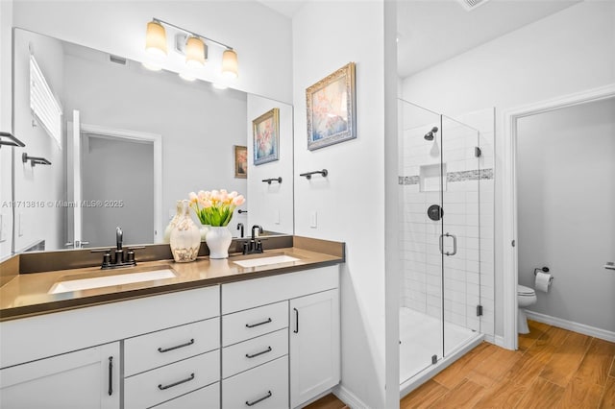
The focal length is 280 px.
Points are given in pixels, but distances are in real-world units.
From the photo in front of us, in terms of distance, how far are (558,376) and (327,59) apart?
2755 mm

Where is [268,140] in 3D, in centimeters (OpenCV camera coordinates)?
(-30, -49, 218)

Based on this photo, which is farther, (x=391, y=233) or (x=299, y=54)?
(x=299, y=54)

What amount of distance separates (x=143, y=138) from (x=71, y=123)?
0.33m

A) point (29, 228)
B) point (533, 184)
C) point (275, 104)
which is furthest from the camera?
point (533, 184)

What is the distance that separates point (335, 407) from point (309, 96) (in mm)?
2040

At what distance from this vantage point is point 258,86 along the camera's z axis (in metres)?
2.11

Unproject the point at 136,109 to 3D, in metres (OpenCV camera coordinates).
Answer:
(-1.00, -0.56, 1.67)

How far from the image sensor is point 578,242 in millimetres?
2730

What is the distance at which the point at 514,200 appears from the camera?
242 centimetres

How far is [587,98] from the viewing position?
83.3 inches

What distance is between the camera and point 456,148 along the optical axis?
266 cm

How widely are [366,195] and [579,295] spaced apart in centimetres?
266

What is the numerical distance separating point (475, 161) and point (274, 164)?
1867 millimetres

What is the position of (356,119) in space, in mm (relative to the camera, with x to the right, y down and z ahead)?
(292, -511, 1706)

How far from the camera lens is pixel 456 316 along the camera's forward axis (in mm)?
2703

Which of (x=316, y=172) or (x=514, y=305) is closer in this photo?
(x=316, y=172)

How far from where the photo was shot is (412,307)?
2.94 meters

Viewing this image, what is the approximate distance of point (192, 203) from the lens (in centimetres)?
179

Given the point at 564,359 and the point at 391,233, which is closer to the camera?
the point at 391,233

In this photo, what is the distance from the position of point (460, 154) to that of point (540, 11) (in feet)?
4.00

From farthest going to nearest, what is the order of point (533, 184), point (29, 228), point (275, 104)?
point (533, 184)
point (275, 104)
point (29, 228)

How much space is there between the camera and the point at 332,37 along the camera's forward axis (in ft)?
6.14
